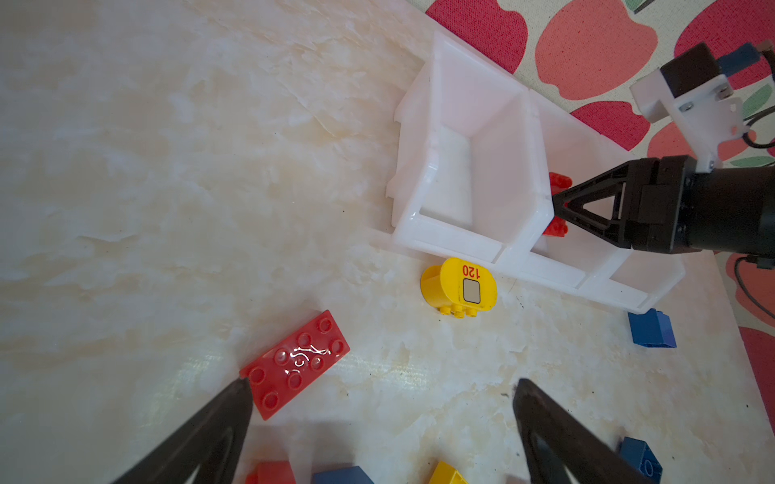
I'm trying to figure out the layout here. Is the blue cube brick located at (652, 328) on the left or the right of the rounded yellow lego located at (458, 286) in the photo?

right

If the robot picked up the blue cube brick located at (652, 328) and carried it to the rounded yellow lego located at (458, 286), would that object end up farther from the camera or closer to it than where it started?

closer

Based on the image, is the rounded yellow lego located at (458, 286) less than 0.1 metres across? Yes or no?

yes

